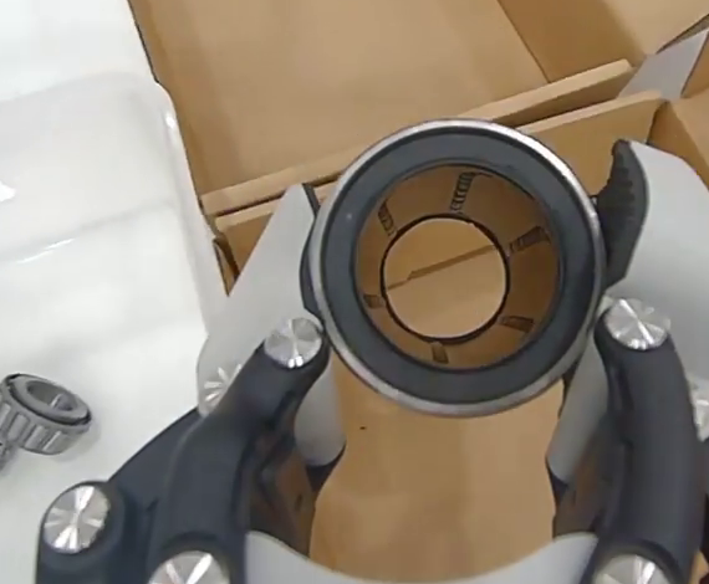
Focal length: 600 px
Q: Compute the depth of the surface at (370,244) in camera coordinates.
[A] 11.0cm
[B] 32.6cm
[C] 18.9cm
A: A
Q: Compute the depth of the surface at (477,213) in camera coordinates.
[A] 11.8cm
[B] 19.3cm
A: A
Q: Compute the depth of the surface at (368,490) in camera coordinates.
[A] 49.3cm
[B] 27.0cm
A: B
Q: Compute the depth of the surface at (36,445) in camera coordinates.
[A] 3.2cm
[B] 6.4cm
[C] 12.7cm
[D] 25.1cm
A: D
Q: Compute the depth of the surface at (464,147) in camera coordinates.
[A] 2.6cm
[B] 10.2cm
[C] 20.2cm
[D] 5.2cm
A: B
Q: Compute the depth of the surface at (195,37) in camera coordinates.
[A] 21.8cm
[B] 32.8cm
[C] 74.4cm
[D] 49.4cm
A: B
